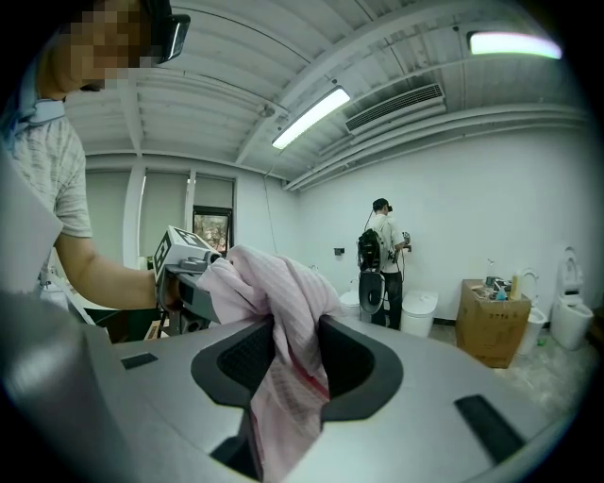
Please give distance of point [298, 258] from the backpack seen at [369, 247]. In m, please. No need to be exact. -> 2.0
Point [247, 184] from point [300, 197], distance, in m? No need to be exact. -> 1.3
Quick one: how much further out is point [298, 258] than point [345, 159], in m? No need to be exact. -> 1.2
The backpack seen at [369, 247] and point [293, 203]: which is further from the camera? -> point [293, 203]
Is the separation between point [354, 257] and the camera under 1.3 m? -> no
